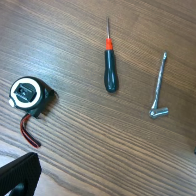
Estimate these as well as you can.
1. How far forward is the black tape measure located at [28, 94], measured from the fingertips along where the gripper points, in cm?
16.7
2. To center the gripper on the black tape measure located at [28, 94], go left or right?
left
